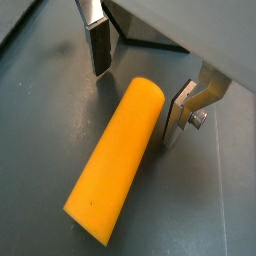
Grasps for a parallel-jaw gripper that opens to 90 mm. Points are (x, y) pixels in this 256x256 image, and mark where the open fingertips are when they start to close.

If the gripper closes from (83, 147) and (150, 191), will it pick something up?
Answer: Yes

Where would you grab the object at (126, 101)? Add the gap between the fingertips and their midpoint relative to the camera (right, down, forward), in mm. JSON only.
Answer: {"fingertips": [[94, 133], [154, 173]], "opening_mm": 56, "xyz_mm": [-2, 15, 128]}

